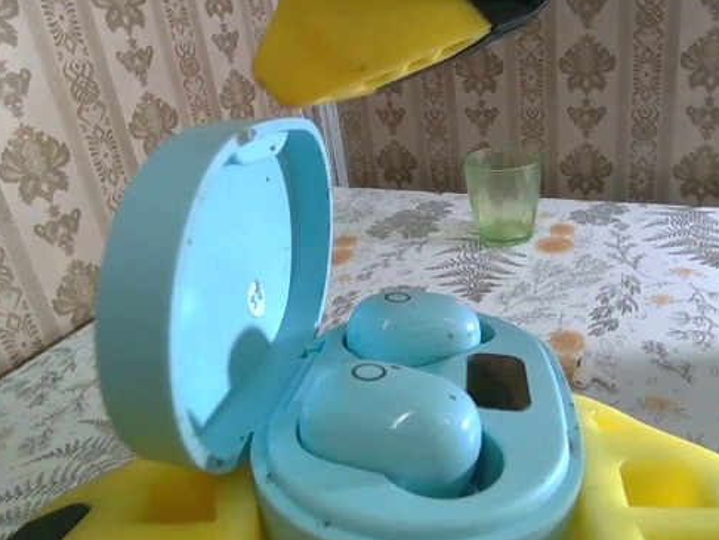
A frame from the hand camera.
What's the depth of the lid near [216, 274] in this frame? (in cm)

Maybe 7.6 cm.

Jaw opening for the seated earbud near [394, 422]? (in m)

About 0.012 m across.

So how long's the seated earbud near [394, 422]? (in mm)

Around 20 mm long.

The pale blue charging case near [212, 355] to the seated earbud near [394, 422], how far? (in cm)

Straight line: 2.8 cm.

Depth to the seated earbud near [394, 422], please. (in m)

About 0.059 m.

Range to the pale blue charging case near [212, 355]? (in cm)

Looks like 7.4 cm.

